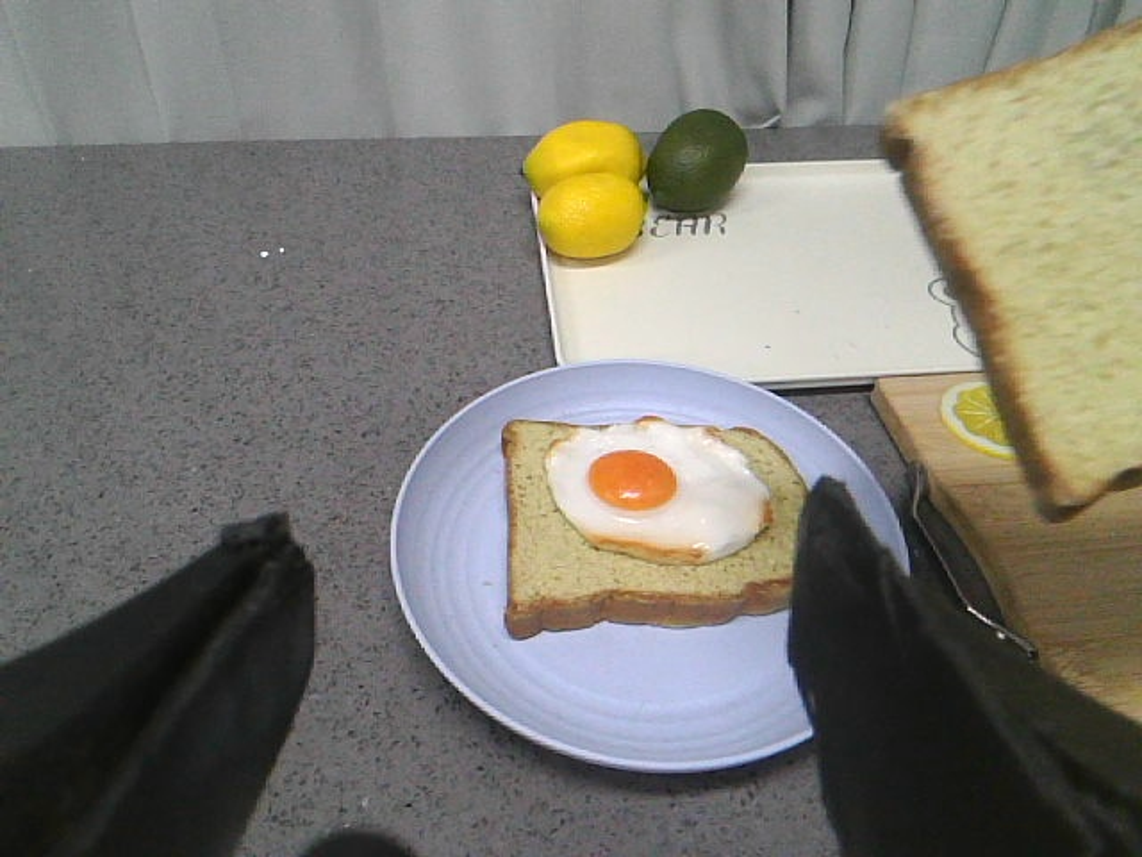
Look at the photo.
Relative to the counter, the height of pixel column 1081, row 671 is 17 millimeters.
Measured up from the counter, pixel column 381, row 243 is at 0 millimeters.
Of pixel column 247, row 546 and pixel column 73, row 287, pixel column 247, row 546 is higher.
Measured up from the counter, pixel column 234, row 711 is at 243 millimeters.
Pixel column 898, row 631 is 253 millimeters above the counter.
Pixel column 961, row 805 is 251 millimeters above the counter.
